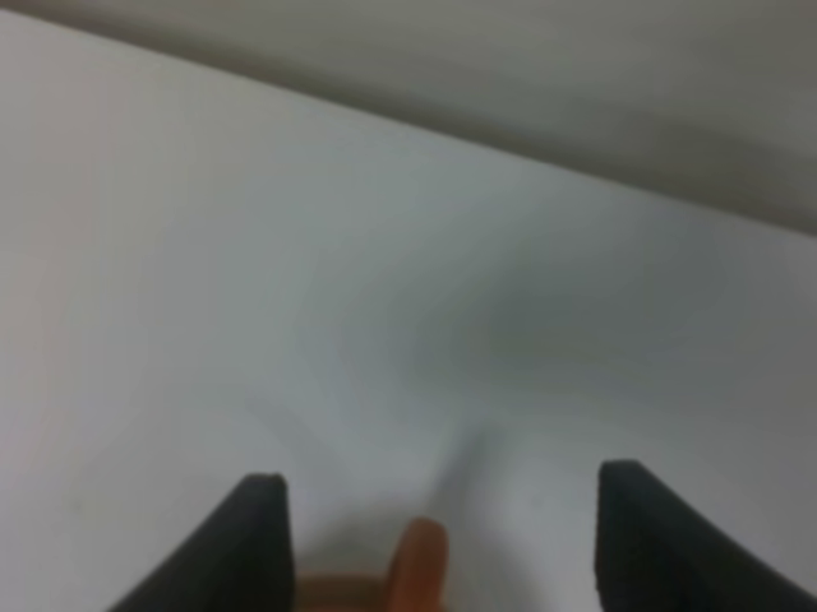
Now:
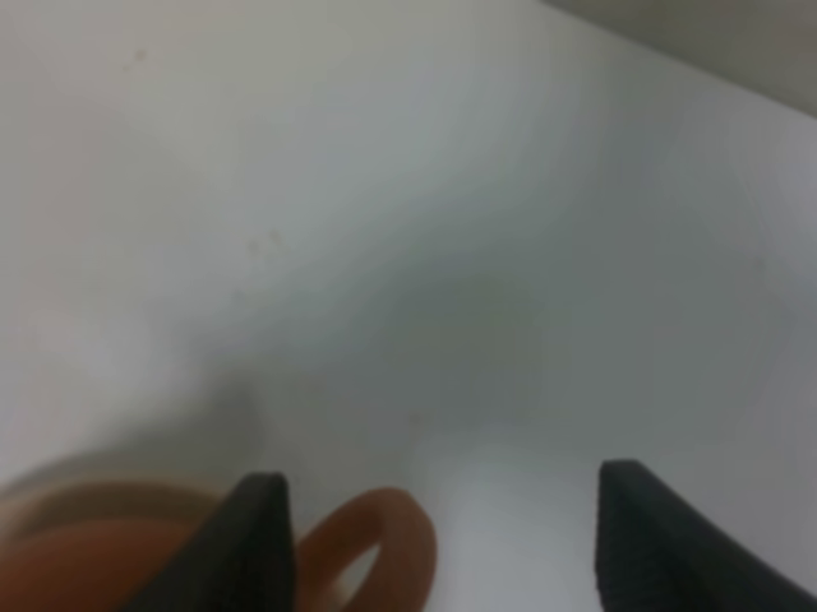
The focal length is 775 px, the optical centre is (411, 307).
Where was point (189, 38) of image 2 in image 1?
[364, 236]
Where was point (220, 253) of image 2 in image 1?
[394, 386]
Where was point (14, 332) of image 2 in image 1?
[258, 453]
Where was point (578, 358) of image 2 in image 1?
[676, 451]
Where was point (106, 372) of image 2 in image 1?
[321, 479]
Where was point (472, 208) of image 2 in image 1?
[579, 338]
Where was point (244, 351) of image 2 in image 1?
[416, 458]
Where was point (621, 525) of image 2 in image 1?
on the gripper
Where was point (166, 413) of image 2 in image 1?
[364, 508]
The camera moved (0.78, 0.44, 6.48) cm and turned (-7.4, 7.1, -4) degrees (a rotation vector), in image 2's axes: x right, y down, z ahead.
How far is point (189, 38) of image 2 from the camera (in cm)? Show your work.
Same point in image 1: (364, 236)
Lens distortion: small
With the camera's turn undone = (364, 236) rotated by (7.4, -7.1, 4) degrees = (273, 125)
Disparity in y = 125 - 38 = 87 px
Pixels from centre = 125 - 307 = -182 px
Depth = (focal length * move down - pixels from centre * move ahead) / disparity = (775 * 0.44 - (-182) * 6.48) / 87 = (341 - (-1179.36)) / 87 = 1520.36 / 87 = 17.5 cm
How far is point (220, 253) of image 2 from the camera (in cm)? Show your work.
Same point in image 1: (394, 386)
Lens distortion: small
With the camera's turn undone = (394, 386) rotated by (7.4, -7.1, 4) degrees = (295, 281)
Disparity in x = 295 - 220 = 75 px
Pixels from centre = 295 - 411 = -116 px
Depth = (focal length * move right - pixels from centre * move ahead) / disparity = (775 * 0.78 - (-116) * 6.48) / 75 = (604.5 - (-751.68)) / 75 = 1356.18 / 75 = 18.1 cm
